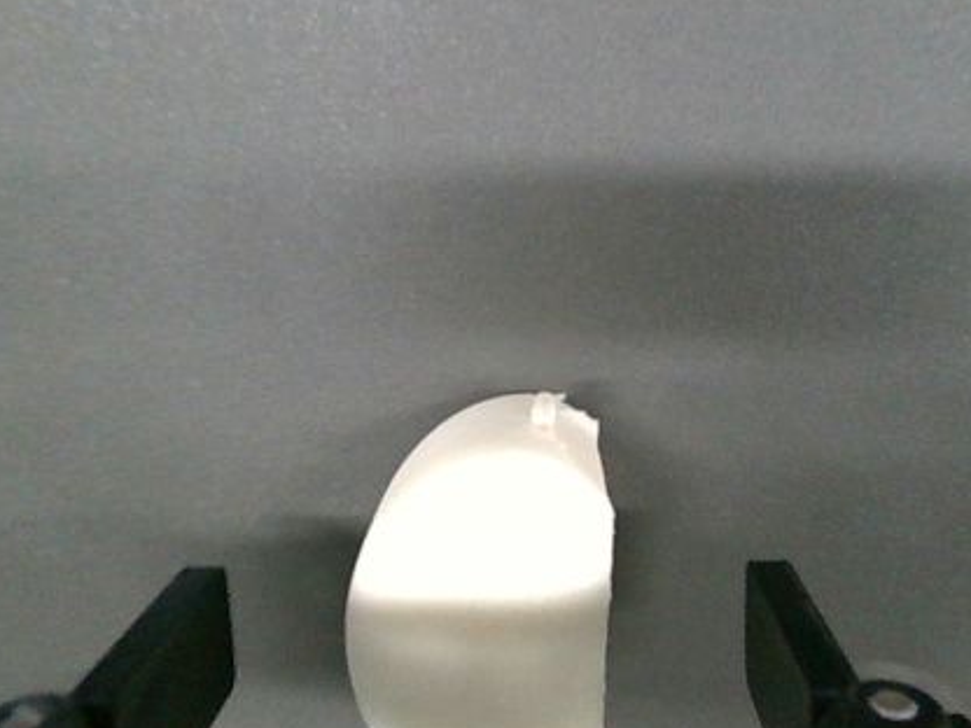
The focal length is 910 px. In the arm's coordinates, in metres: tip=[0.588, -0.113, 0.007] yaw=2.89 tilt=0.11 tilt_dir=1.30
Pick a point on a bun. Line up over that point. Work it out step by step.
Bun: pixel (486, 635)
Spot straight below the gripper: (492, 624)
Error right in the image ≈ 0.002 m
Error up in the image ≈ 0.014 m
Image right, in the arm's axes = (cos(yaw), sin(yaw)) = (cos(2.89), sin(2.89)) = (-0.969, 0.249)
Image up, in the arm's axes = (-sin(yaw), cos(yaw)) = (-0.249, -0.969)
Move = error right * image right + error up * image up = 0.002 * (-0.969, 0.249) + 0.014 * (-0.249, -0.969) = (-0.005, -0.013) m
Target = tip + move = (0.588, -0.113) + (-0.005, -0.013) = (0.583, -0.126) m
Distance to move = sqrt((-0.005)^2 + (-0.013)^2) = 0.014 m
Lined up before moving (within 0.02 m)? 0.014 < 0.02, so yes
